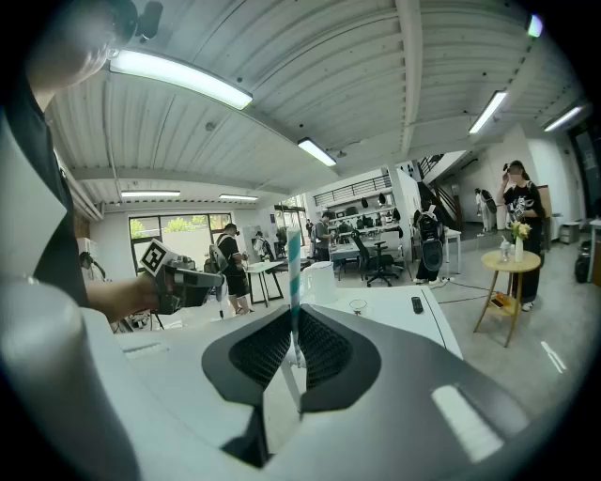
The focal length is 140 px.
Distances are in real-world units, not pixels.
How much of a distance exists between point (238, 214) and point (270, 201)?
56.53 inches

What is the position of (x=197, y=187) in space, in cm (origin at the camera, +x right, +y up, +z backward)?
(-274.9, 141.6, -331.1)

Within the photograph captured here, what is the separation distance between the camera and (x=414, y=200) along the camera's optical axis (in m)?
4.20

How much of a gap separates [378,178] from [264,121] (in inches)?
313.87

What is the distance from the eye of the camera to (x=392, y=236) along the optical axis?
277.4 centimetres

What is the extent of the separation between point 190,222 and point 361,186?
25.928 ft

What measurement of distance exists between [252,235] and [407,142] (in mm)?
5634

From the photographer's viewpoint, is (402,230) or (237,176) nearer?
(402,230)

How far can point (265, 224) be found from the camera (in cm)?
601.9

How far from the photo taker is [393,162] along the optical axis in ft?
9.82

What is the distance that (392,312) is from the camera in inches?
22.75

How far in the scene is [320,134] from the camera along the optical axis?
84.09 inches

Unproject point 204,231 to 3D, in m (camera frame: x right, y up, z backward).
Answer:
(-3.498, 0.282, -4.759)

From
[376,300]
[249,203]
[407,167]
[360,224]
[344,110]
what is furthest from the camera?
[407,167]

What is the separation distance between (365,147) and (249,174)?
9.209 ft

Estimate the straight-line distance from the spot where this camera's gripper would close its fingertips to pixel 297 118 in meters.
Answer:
2.37

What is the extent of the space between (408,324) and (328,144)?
2.97m

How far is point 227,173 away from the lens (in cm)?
294.2

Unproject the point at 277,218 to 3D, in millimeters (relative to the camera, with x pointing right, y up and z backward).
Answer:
(-895, 894, -6072)

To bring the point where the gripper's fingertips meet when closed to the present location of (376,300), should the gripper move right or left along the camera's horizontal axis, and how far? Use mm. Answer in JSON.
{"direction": "right", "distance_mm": 460}

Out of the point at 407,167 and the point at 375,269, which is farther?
the point at 407,167

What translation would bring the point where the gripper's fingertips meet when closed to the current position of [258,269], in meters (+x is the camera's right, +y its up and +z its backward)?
(-0.702, -0.486, -2.374)

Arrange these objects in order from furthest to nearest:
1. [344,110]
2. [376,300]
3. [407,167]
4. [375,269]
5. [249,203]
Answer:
[407,167]
[249,203]
[375,269]
[344,110]
[376,300]

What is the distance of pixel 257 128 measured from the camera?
1709 mm

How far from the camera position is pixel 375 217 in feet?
11.06

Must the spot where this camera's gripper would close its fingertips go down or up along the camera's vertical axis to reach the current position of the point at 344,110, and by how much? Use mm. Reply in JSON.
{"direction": "up", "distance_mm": 1884}
